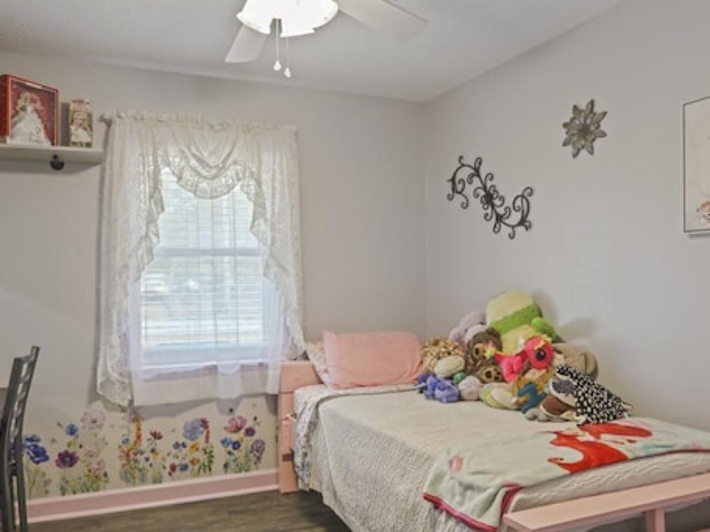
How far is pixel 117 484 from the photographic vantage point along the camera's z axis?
2.92 meters

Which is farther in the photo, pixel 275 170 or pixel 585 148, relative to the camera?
pixel 275 170

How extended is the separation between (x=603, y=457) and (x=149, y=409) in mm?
2321

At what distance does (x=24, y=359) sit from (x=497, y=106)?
275 cm

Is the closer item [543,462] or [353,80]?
[543,462]

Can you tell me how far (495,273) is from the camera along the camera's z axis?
328 centimetres

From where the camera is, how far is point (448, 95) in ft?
12.0

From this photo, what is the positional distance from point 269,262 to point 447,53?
151 centimetres

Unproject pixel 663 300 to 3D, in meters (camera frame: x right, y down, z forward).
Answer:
(1.26, 0.15, 2.36)

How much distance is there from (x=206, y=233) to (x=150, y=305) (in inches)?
20.6

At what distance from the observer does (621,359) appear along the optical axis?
253cm

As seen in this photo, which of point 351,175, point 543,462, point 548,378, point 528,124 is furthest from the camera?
point 351,175

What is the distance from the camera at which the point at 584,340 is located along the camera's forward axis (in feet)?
8.90

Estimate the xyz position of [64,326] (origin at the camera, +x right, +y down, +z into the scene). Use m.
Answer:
(-1.58, 0.33, 2.85)

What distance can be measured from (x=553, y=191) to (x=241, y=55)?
1.68m

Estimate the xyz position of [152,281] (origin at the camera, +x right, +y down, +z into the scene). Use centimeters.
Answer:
(-115, 9, 300)

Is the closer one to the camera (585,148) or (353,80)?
(585,148)

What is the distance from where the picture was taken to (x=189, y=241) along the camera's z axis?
10.2 ft

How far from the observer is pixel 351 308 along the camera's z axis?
3.60 m

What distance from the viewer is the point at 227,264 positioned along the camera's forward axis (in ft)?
10.5

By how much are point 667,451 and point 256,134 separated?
2.54 meters

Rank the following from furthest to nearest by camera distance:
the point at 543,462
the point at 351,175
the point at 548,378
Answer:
1. the point at 351,175
2. the point at 548,378
3. the point at 543,462

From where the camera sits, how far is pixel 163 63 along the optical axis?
9.82ft
